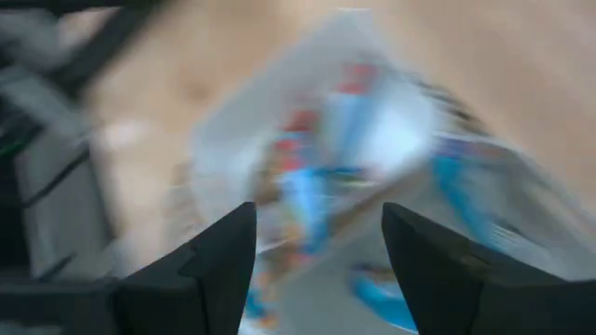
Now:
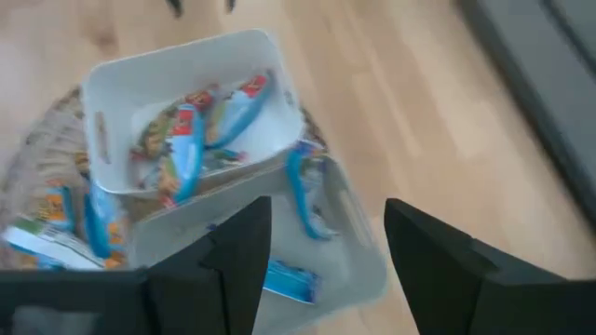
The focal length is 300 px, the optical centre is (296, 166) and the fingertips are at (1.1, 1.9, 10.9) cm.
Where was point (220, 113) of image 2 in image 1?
[326, 127]
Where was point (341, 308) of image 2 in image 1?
out of view
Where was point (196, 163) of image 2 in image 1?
[318, 199]
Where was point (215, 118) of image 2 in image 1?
[323, 134]
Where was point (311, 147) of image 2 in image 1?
[463, 143]
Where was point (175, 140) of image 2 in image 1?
[288, 178]
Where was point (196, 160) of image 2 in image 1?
[316, 196]
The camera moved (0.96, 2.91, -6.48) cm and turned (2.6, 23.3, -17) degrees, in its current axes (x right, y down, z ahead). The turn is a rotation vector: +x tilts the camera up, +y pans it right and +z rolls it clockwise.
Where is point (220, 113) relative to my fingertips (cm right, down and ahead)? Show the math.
Match in image 1: (326, 127)
Lens distortion: small
Without the rotation = (326, 127) rotated by (-2.6, -23.3, 17) degrees = (212, 132)
Shift in y = 132 - 113 = 19 px
Pixels from centre = 132 - 166 = -34 px
Depth = (focal length * move down - pixels from centre * move ahead) / shift = (300 * 2.91 - (-34) * (-6.48)) / 19 = (873 - 220.32) / 19 = 652.68 / 19 = 34.4 cm
Right of the camera = (x - centre x) * depth / focal length = (220 - 296) * 34.4 / 300 = -8.7 cm
Down from the camera = (y - centre y) * depth / focal length = (113 - 166) * 34.4 / 300 = -6.1 cm
Offset = (right, down, depth) - fingertips = (-8.7, -6.1, 34.4) - (1.1, 1.9, 10.9) = (-9.8, -8.0, 23.5) cm
Between the fingers? no
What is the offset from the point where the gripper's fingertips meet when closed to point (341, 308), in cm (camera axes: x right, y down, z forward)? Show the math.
Match in image 1: out of view, so can't triangulate
Depth by eye ≈ 25.6 cm
Right of the camera = (x - centre x) * depth / focal length = (341 - 296) * 25.6 / 300 = 3.8 cm
Down from the camera = (y - centre y) * depth / focal length = (308 - 166) * 25.6 / 300 = 12.1 cm
Offset = (right, down, depth) - fingertips = (3.8, 12.1, 25.6) - (1.1, 1.9, 10.9) = (2.7, 10.2, 14.7) cm
Between the fingers? no
